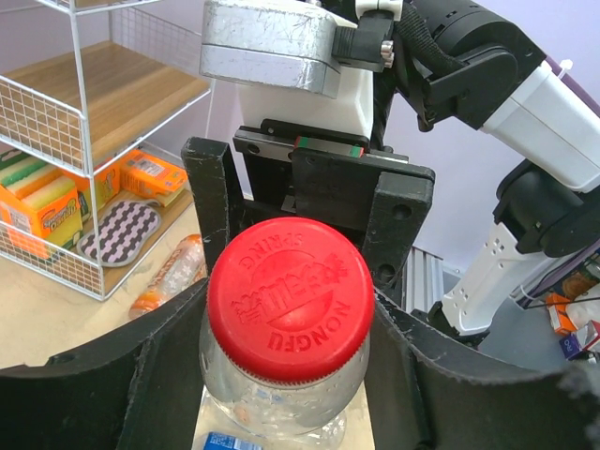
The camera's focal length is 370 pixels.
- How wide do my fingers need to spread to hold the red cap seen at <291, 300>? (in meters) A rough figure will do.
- ~0.03 meters
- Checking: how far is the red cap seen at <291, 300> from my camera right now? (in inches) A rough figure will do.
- ~3 inches
